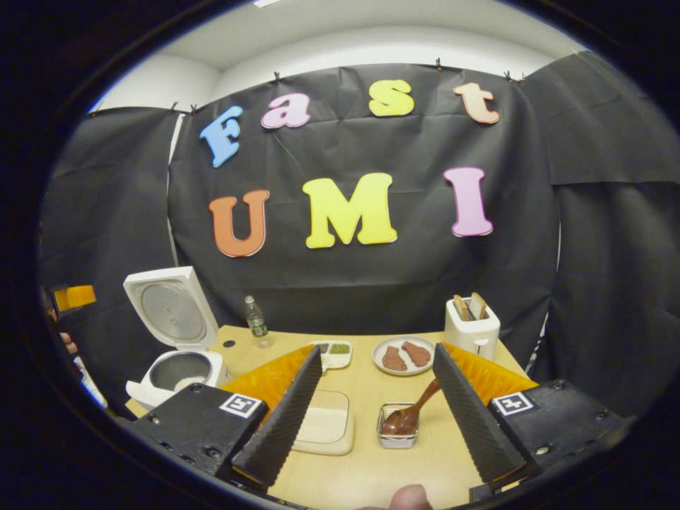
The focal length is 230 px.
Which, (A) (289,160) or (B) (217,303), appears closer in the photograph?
(A) (289,160)

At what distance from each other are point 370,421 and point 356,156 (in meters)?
0.98

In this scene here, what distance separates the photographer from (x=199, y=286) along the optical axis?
0.44 metres

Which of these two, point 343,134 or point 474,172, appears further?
point 343,134

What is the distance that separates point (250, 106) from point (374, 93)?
0.61 metres

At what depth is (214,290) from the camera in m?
0.98

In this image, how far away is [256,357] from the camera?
693 millimetres

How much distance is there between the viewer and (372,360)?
629 mm

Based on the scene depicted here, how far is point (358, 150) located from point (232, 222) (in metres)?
0.64

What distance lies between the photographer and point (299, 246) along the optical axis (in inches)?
35.31

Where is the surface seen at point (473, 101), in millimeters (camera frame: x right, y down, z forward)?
(561, -815, 664)

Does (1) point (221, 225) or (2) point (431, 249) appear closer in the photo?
(2) point (431, 249)

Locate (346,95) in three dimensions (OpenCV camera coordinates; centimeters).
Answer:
(-1.0, -81.5, 77.9)

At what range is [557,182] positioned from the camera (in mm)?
577

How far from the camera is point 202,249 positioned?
3.130ft

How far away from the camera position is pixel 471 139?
70.7cm

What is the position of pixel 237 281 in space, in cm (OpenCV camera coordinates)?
(-47.2, 13.2, 95.6)

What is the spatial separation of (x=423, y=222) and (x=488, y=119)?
65.0 cm

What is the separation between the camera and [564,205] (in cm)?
56.8

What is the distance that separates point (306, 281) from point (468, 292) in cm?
65.8

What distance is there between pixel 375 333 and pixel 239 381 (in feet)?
2.83
